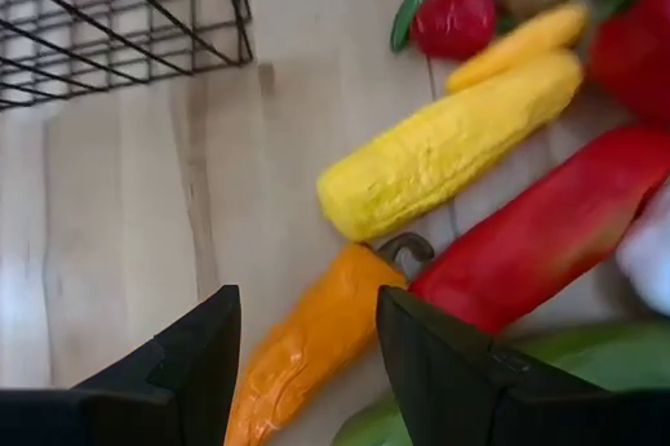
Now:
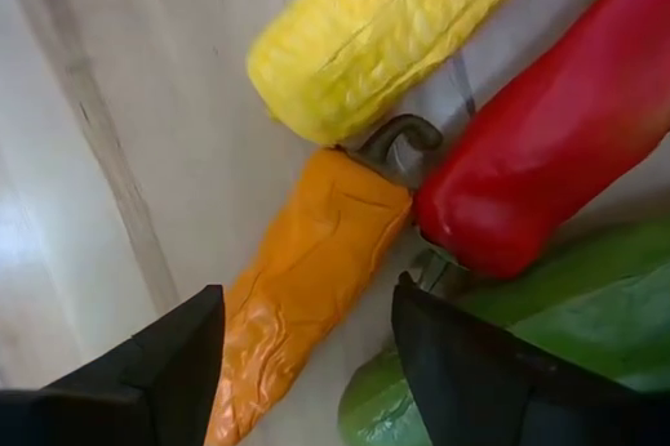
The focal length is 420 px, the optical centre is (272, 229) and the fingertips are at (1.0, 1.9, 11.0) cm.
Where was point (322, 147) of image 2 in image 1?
[353, 241]
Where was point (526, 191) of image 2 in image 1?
[482, 291]
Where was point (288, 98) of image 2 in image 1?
[339, 205]
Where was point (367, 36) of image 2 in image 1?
[392, 179]
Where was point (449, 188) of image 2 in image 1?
[433, 283]
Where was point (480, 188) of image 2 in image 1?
[453, 285]
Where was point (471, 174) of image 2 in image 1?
[448, 275]
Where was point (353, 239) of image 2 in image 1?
[364, 305]
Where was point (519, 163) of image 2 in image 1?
[478, 272]
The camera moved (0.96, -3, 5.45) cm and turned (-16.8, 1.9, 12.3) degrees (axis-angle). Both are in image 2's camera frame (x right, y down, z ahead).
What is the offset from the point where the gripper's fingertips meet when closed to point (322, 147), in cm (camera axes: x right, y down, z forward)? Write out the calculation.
In image 1: (353, 241)
Lens distortion: small
Corrected for the turn = (353, 241) rotated by (16.8, -1.9, -12.3) degrees = (329, 99)
Shift in y = 99 − 147 = -48 px
Pixels from centre = 99 − 229 = -130 px
Depth = (focal length × move down − pixels from centre × move ahead) / shift = (420 × (-3) − (-130) × 5.45) / (-48) = (-1260 − (-708.5)) / (-48) = -551.5 / (-48) = 11.5 cm
Right of the camera = (x − centre x) × depth / focal length = (322 − 272) × 11.5 / 420 = 1.4 cm
Down from the camera = (y − centre y) × depth / focal length = (147 − 229) × 11.5 / 420 = -2.2 cm
Offset = (right, down, depth) − fingertips = (1.4, -2.2, 11.5) − (1.0, 1.9, 11.0) = (0.4, -4.1, 0.5) cm
Between the fingers? no
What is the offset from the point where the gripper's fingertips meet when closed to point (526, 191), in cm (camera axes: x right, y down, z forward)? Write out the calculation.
In image 1: (482, 291)
Lens distortion: small
Corrected for the turn = (482, 291) rotated by (16.8, -1.9, -12.3) degrees = (463, 123)
Shift in y = 123 − 191 = -68 px
Pixels from centre = 123 − 229 = -106 px
Depth = (focal length × move down − pixels from centre × move ahead) / shift = (420 × (-3) − (-106) × 5.45) / (-68) = (-1260 − (-577.7)) / (-68) = -682.3 / (-68) = 10.0 cm
Right of the camera = (x − centre x) × depth / focal length = (526 − 272) × 10.0 / 420 = 6.0 cm
Down from the camera = (y − centre y) × depth / focal length = (191 − 229) × 10.0 / 420 = -0.9 cm
Offset = (right, down, depth) − fingertips = (6.0, -0.9, 10.0) − (1.0, 1.9, 11.0) = (5.0, -2.8, -1.0) cm
Between the fingers? no
